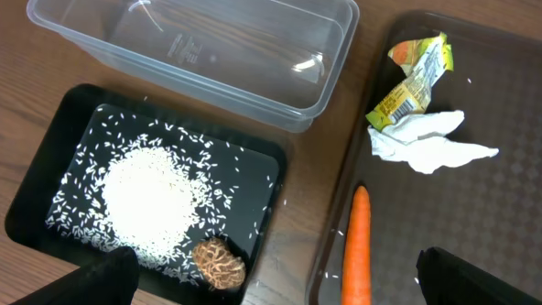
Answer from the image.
- Along the viewing direction, how far away is the spot at pixel [441, 123]? A rough figure will do.
- I'd say 12in.
- Along the viewing direction, how far away is the spot at pixel [457, 190]? A rough figure will do.
- I'd say 13in.
- Along the viewing direction, how far away is the spot at pixel [246, 40]? A rough figure will do.
- I'd say 16in.
- Along the viewing direction, how far away is the spot at pixel [204, 69]? A rough figure will do.
- I'd say 15in.
- Along the viewing direction, how far away is the spot at pixel [432, 146]? A rough figure will do.
- I'd say 12in.
- Along the viewing direction, how far away is the spot at pixel [44, 79]? A rough figure will do.
- I'd say 16in.
- I need to know: is the spot at pixel [5, 216] over 10in from the camera? Reply YES or NO.
- YES
